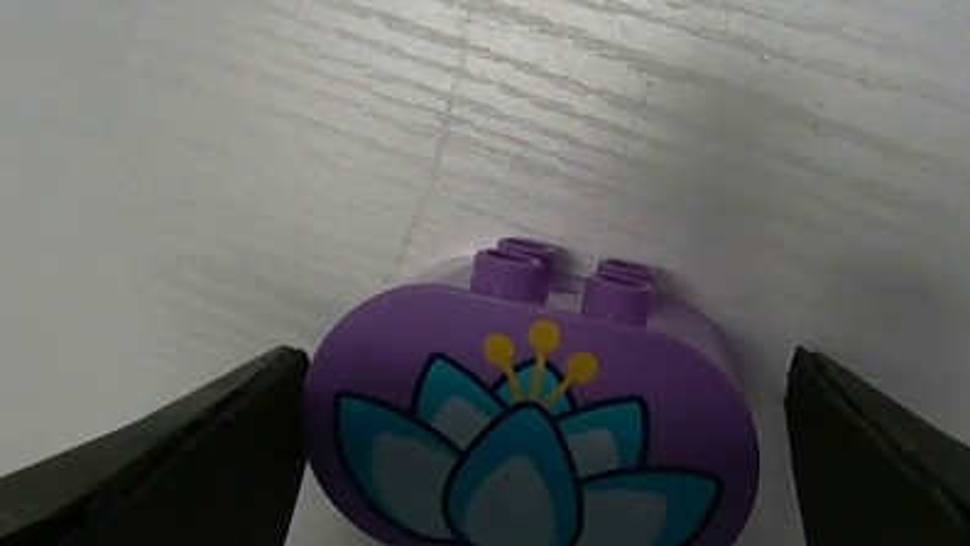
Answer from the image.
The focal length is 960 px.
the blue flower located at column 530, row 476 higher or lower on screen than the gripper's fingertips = lower
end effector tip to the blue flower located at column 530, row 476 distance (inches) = 0.9
